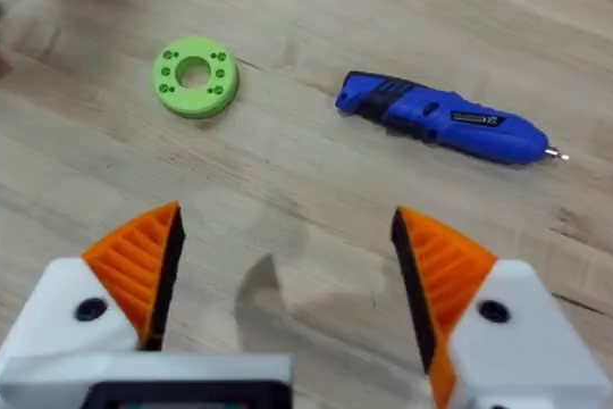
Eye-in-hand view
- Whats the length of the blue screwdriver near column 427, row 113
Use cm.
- 22.3 cm
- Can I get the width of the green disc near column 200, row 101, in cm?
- 8.8 cm
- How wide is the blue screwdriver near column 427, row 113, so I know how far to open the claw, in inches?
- 1.9 in
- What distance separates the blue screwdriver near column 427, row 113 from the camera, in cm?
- 40.0 cm
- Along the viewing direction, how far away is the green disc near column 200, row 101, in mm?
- 427 mm
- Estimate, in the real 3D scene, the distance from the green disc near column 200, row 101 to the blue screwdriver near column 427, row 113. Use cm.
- 22.7 cm
